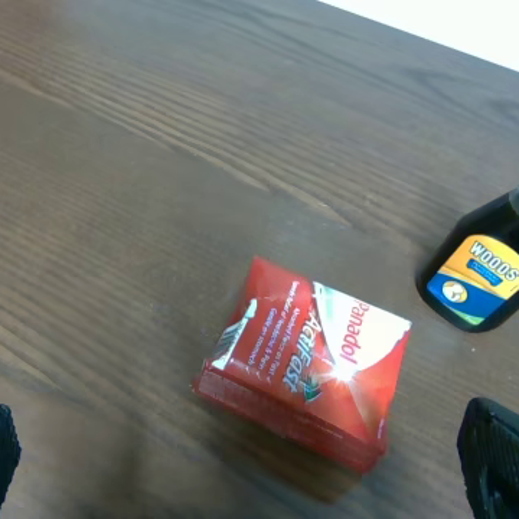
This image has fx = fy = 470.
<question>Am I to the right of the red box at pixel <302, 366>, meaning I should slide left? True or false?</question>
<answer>false</answer>
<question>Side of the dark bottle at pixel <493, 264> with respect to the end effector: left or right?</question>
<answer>right</answer>
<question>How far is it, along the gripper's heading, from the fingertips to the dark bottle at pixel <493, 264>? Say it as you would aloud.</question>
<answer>fourteen centimetres</answer>
